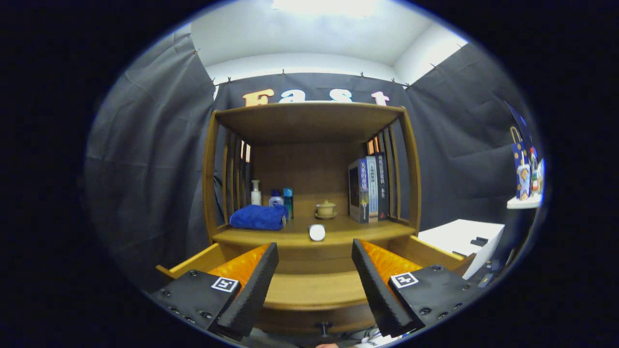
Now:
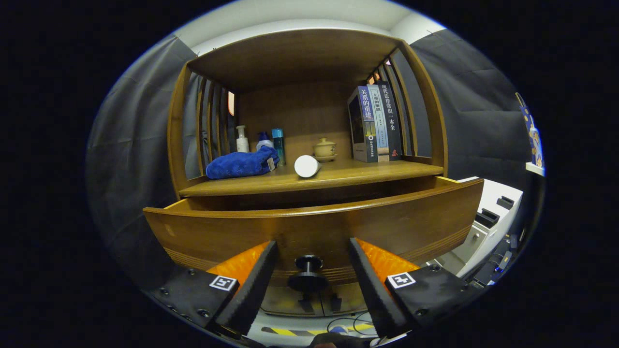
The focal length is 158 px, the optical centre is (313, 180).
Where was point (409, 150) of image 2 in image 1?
[394, 212]
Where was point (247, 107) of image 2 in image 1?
[261, 160]
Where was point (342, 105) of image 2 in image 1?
[343, 169]
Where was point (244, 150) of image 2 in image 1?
[258, 202]
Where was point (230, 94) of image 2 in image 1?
[247, 146]
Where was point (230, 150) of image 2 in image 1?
[245, 199]
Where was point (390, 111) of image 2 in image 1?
[382, 181]
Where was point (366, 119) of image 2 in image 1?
[362, 190]
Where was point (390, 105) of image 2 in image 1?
[382, 176]
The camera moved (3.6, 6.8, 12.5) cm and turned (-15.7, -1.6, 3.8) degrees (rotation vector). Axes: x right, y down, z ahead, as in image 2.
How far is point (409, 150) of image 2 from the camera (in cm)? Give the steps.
Same point in image 1: (394, 212)
Lens distortion: too large to triangulate
Depth by eye ≈ 36.8 cm
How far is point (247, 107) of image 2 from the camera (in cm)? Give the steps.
Same point in image 1: (261, 160)
Lens distortion: too large to triangulate
Depth by eye ≈ 55.7 cm
